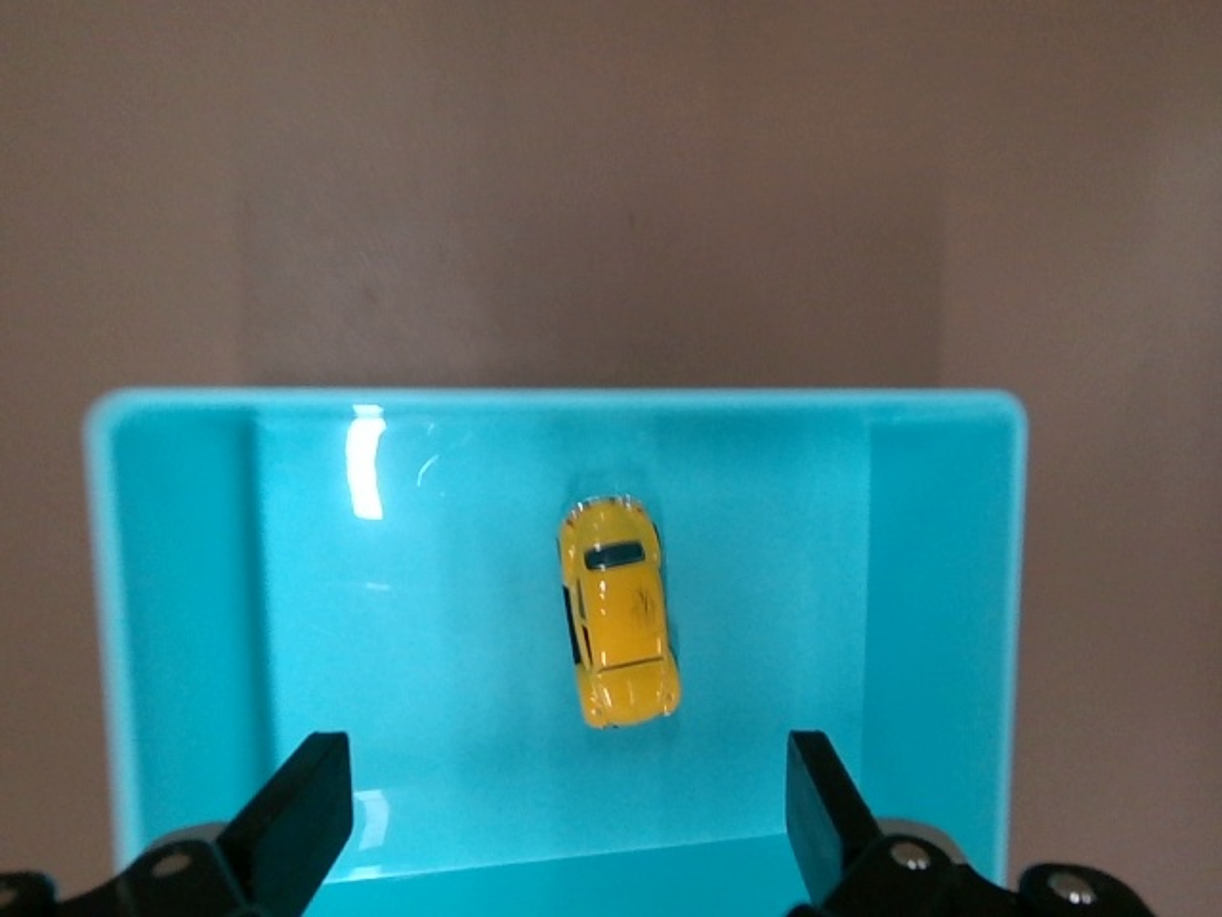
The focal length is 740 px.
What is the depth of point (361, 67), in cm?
32.3
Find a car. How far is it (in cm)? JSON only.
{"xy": [615, 637], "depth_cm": 31.5}
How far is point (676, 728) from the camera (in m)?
0.369
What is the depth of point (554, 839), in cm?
36.4
